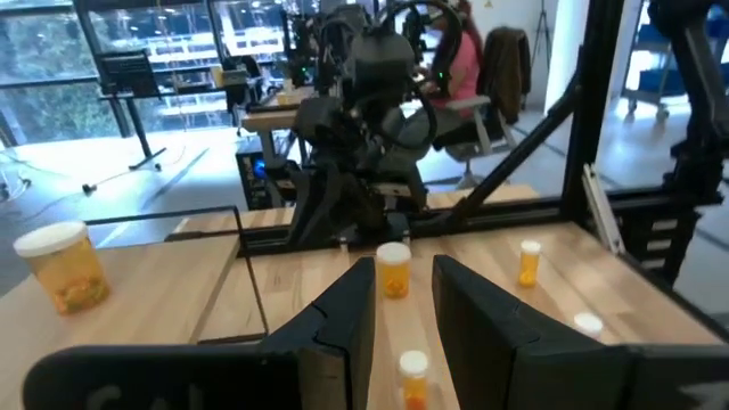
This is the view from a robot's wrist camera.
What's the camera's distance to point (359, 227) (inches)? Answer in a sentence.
The distance between the lens and point (359, 227) is 25.6 in.

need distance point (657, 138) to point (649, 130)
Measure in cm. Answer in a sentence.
A straight line from point (657, 138) to point (649, 130) would be 28.1 cm long.

